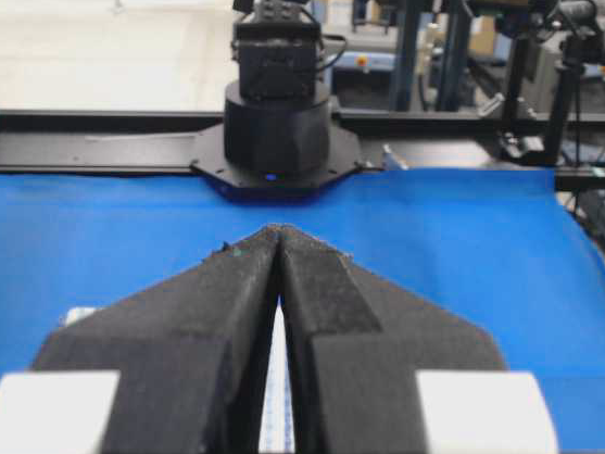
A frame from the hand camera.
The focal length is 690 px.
true distance the point at x=274, y=20 to the point at x=340, y=239 - 0.239 m
true distance the point at x=66, y=10 to the point at x=596, y=314 - 4.403 m
true distance the point at x=388, y=118 to the point at x=58, y=273 - 0.852 m
sensor-to-point at x=388, y=118 distance - 0.944 m
the point at x=596, y=314 depth value - 0.104 m
